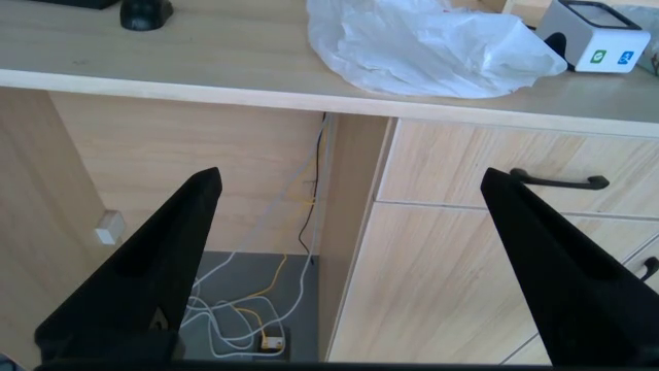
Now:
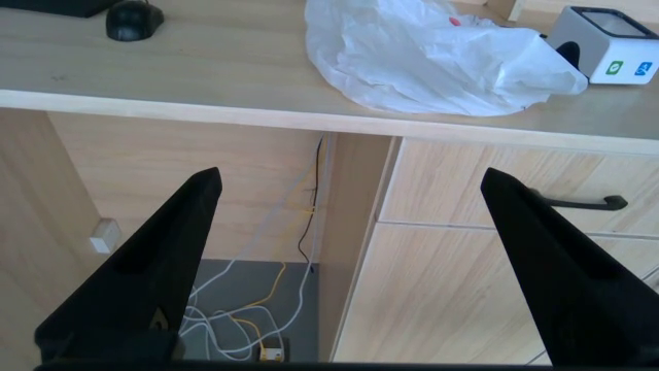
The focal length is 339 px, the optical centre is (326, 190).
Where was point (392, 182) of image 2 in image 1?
[389, 162]
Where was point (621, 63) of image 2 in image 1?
[604, 52]
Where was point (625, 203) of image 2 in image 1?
[607, 183]
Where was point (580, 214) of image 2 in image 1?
[566, 194]
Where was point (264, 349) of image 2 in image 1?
[265, 338]
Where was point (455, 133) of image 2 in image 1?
[447, 114]
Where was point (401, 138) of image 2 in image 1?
[396, 119]
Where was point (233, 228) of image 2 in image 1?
[235, 220]
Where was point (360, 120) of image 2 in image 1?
[359, 101]
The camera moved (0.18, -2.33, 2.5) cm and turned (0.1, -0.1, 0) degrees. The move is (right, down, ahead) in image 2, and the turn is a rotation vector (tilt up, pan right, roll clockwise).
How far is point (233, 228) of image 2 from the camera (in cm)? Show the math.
Same point in image 1: (235, 220)
Lens distortion: small
With the camera's turn undone = (235, 220) rotated by (-0.1, 0.1, 0) degrees = (236, 221)
Parallax in y = 221 - 228 = -7 px, too small to triangulate
Estimated depth ~ 110.0 cm
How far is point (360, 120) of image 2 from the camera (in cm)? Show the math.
Same point in image 1: (359, 101)
Lens distortion: small
With the camera's turn undone = (359, 101) rotated by (-0.1, 0.1, 0) degrees = (360, 102)
Parallax in y = 102 - 120 = -18 px
Pixels from centre = 102 - 190 = -88 px
Depth = (focal length * move down - pixels from centre * move ahead) / parallax = (339 * (-2.33) - (-88) * 2.5) / (-18) = (-789.87 - (-220)) / (-18) = -569.87 / (-18) = 31.7 cm
